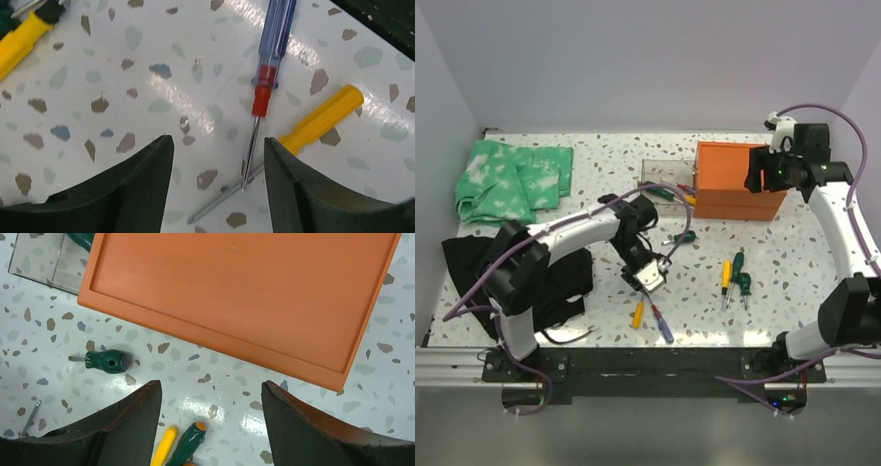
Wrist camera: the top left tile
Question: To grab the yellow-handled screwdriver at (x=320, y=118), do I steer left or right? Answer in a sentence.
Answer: For alignment with the yellow-handled screwdriver at (x=320, y=118), the direction of travel is right.

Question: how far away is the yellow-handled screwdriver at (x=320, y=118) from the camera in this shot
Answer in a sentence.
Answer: The distance from the camera to the yellow-handled screwdriver at (x=320, y=118) comes out to 197 millimeters.

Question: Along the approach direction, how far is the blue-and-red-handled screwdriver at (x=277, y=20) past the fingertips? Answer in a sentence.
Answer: Depth-wise, along the approach, the blue-and-red-handled screwdriver at (x=277, y=20) lies in front of the fingers by 97 millimeters.

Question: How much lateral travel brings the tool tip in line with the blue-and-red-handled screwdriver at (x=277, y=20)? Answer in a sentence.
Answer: I need to move sideways to line up with the blue-and-red-handled screwdriver at (x=277, y=20), and the move is 40 millimeters to the right.

